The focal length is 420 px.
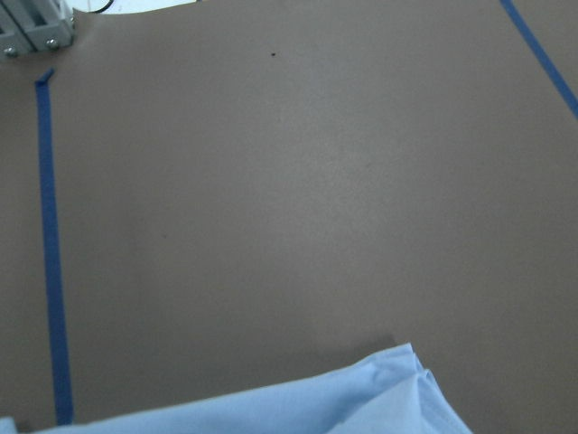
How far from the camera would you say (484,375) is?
9.74 inches

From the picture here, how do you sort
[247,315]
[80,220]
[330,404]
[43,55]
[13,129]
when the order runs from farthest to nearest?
[43,55] > [13,129] > [80,220] > [247,315] > [330,404]

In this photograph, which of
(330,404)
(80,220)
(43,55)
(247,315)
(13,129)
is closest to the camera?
(330,404)

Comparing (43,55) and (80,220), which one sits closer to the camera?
(80,220)

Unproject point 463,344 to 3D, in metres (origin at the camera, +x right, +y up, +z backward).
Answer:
(0.106, -0.078, -0.255)

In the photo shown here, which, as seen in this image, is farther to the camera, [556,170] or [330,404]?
[556,170]

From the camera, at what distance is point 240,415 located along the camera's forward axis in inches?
9.31

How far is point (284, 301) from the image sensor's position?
10.42 inches

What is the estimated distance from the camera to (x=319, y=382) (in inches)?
9.56

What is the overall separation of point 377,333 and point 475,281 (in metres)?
0.07

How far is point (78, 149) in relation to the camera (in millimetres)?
308

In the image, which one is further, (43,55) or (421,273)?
(43,55)

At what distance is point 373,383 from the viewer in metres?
0.24

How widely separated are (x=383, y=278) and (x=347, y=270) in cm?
2.4

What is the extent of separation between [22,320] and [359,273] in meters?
0.21

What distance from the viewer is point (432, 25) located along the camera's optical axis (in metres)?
0.36

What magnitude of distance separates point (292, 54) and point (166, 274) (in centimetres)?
20.5

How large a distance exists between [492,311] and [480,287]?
1.6 cm

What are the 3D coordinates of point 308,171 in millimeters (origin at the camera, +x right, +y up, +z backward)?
(13, 32, -303)

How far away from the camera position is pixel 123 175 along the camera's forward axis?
0.985 ft

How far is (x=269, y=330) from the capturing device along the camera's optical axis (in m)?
0.26

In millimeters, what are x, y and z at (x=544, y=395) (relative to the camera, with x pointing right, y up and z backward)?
(148, -105, -243)

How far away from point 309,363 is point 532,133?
0.782ft
